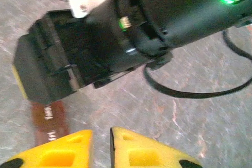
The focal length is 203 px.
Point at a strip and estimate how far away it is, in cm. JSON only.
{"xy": [47, 121], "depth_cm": 24.6}
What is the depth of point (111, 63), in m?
0.152
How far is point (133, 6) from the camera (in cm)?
12.6
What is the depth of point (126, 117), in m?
0.302
